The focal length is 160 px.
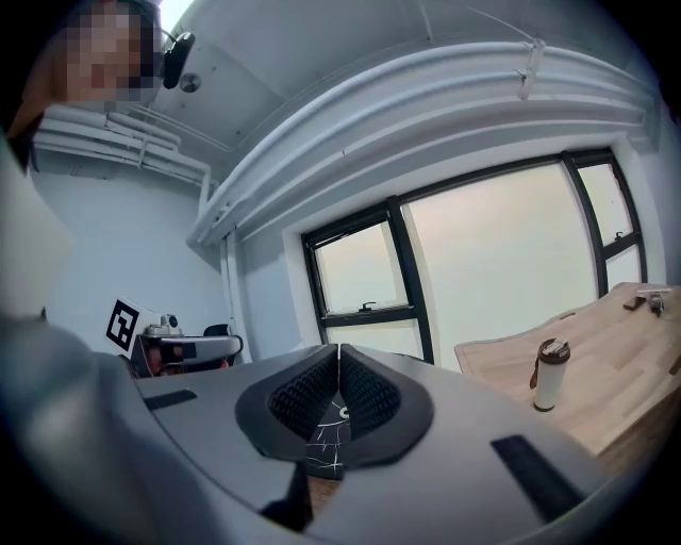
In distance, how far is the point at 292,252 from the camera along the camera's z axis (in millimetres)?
1387

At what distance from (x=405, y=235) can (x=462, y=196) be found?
54.7 cm

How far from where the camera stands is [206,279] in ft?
4.940

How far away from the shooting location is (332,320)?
1.428 meters

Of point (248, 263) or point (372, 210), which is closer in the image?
point (372, 210)

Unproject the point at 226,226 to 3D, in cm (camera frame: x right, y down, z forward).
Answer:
(-108.5, -40.7, 129.0)

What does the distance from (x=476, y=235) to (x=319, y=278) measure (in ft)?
4.394

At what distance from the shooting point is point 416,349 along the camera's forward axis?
1130mm

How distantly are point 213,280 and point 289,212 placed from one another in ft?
4.079

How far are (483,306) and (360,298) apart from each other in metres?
0.965

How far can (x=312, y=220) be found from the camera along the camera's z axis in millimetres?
1293

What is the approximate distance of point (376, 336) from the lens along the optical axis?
1283mm

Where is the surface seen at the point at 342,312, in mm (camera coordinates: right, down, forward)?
(-2, 392, 1449)

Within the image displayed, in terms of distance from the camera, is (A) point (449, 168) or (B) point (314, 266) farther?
(B) point (314, 266)

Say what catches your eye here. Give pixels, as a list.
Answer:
- white tumbler (548, 376)

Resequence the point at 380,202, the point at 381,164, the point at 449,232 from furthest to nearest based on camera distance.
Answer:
the point at 380,202, the point at 449,232, the point at 381,164

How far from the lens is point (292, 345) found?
4.236 ft

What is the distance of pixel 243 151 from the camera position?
4.794ft
